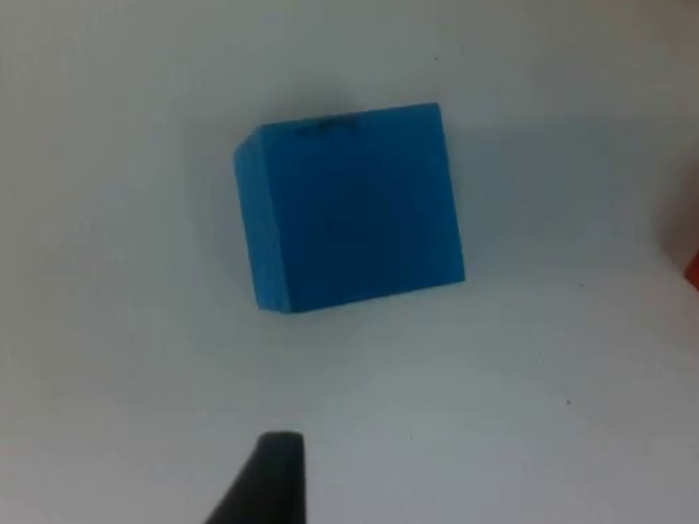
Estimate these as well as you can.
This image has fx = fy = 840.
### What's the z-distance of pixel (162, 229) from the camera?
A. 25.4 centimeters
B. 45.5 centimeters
A

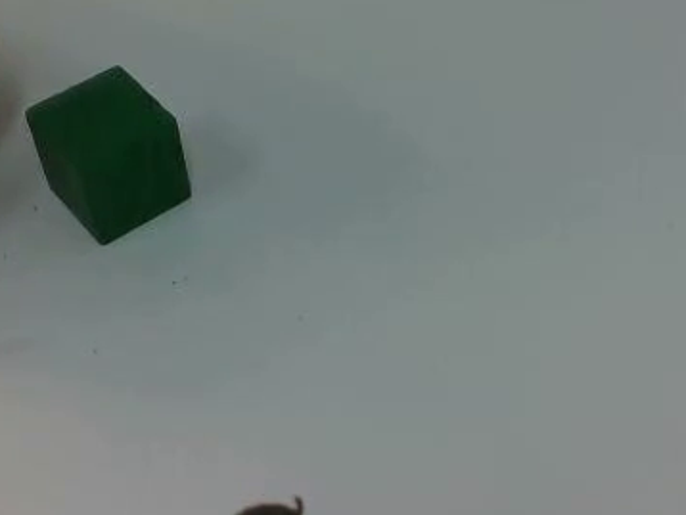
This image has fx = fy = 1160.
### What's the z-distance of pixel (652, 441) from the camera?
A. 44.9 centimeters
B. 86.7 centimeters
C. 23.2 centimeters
A

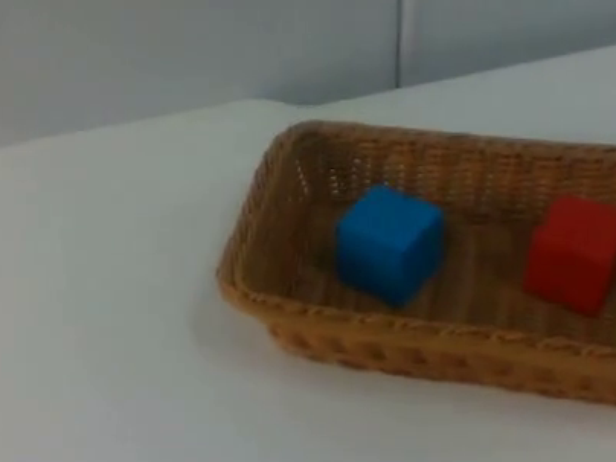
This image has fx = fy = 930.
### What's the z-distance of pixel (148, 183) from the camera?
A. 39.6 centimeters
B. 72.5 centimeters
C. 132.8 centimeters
B

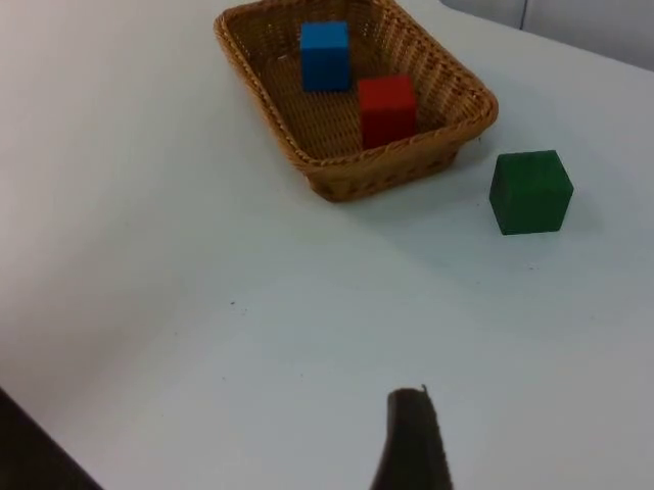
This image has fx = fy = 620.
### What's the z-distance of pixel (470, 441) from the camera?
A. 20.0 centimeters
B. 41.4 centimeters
B

